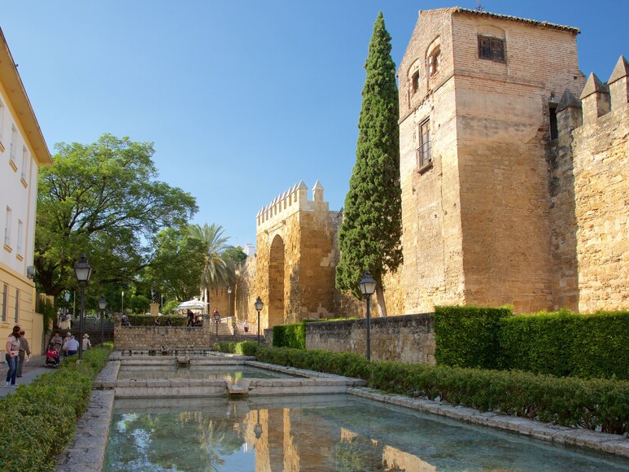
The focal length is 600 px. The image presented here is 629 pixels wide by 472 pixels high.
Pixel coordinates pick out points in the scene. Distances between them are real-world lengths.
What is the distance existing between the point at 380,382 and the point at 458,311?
9.88ft

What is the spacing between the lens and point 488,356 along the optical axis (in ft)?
44.8

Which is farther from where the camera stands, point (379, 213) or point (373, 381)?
point (379, 213)

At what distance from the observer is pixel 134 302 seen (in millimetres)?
60965

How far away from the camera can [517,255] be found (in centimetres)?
1601

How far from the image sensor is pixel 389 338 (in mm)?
16419

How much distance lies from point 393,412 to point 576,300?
26.4ft

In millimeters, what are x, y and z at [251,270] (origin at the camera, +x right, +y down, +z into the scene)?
(-4713, 2594, 44620)

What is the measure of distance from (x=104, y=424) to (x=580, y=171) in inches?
519

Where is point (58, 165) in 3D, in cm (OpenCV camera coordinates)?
(-1144, -315, 2617)

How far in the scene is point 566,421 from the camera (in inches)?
289

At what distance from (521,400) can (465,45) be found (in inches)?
438

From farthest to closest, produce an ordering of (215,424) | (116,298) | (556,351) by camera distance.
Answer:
(116,298) → (556,351) → (215,424)

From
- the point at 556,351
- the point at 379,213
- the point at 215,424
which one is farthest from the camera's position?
the point at 379,213

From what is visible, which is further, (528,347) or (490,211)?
(490,211)

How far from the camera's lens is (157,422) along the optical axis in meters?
8.10

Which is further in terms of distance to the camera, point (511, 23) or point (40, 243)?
point (40, 243)

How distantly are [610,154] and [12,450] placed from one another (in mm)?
14408

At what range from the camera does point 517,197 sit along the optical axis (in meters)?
16.4

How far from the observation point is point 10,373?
10.3m

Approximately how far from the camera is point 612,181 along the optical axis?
1447 cm

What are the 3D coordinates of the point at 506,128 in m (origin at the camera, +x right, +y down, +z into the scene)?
(5.18, -2.89, 16.47)

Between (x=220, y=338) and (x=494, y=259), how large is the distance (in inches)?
1011
